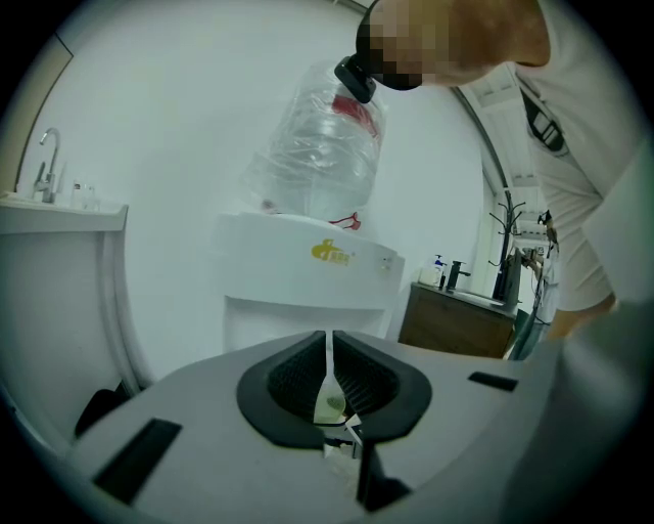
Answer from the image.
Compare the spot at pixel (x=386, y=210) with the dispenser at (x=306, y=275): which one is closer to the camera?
the dispenser at (x=306, y=275)
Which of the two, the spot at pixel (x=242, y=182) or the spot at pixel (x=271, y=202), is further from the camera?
the spot at pixel (x=242, y=182)
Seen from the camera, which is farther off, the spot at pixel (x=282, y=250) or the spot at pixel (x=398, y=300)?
the spot at pixel (x=398, y=300)
